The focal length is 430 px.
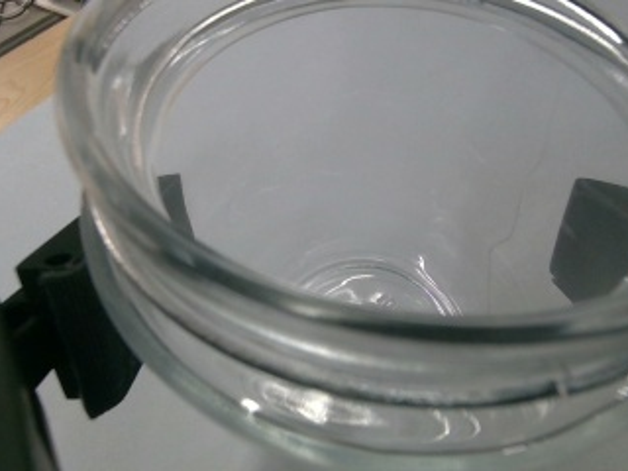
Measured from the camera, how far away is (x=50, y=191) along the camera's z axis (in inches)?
9.47

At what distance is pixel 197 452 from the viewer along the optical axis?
165mm

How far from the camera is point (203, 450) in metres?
0.166

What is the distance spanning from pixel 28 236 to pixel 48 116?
9.1cm

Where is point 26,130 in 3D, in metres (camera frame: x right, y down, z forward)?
(-0.171, -0.063, 0.267)

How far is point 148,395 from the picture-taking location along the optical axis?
17.8cm

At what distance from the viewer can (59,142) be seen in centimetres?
26.1

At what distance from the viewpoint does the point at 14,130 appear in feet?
0.878

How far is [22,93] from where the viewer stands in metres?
0.324

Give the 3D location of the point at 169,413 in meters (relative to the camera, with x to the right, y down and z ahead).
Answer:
(-0.057, 0.071, 0.174)

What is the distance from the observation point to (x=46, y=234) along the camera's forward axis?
0.736 feet

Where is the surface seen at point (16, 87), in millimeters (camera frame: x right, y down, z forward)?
(-217, -109, 328)

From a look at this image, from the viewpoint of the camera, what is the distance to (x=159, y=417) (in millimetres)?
173
